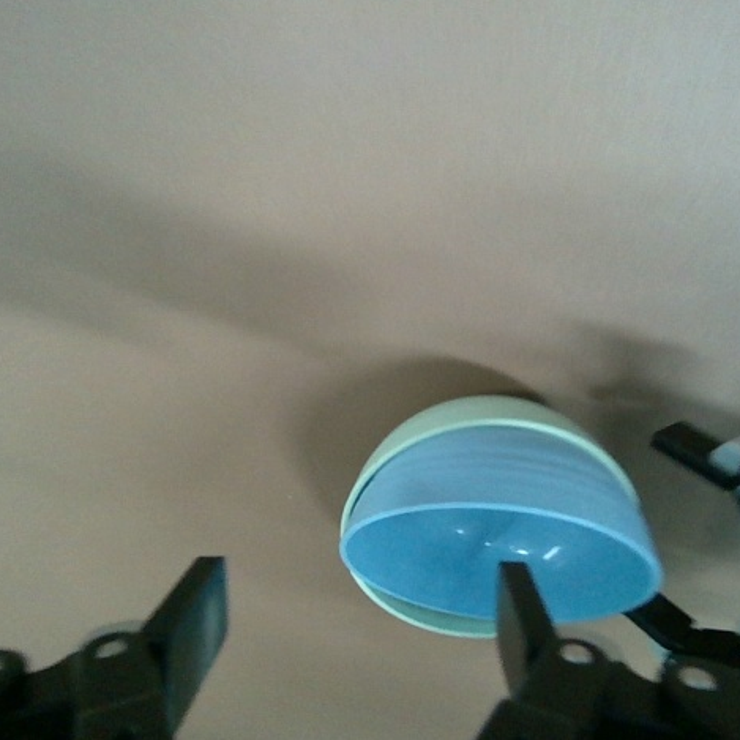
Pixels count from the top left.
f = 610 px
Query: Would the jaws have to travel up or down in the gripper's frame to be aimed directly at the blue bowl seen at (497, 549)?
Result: Move down.
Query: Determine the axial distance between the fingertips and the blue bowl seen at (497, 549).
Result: Roughly 6.0 inches.
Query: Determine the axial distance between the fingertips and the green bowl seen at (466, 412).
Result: Roughly 4.4 inches.
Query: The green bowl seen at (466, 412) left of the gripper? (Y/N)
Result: N.
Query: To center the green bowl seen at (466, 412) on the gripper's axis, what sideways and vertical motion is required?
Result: Go 1.6 inches right and 1.4 inches up.
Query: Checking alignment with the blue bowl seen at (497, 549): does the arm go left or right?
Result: Confirmed: right.
